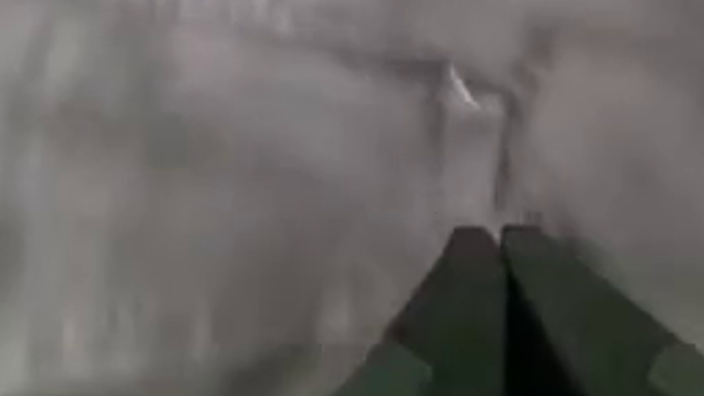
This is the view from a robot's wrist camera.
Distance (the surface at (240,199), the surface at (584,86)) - 1.8in
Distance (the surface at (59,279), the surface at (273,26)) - 1.7in
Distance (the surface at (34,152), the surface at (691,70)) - 3.4in
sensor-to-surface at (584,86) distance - 4.5in
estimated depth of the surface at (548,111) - 4.5in
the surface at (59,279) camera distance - 4.7in
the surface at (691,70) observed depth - 4.4in
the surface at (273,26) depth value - 4.5in
